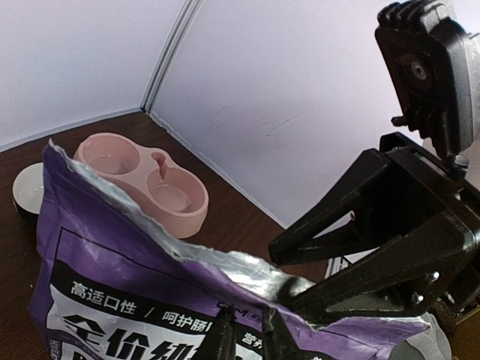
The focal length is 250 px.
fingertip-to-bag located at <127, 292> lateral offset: 5.2 cm left
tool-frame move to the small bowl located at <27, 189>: 35.6 cm left, 3.9 cm down and 20.7 cm forward
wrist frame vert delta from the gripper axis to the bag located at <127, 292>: 0.7 cm up
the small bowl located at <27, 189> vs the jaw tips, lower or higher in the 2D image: higher
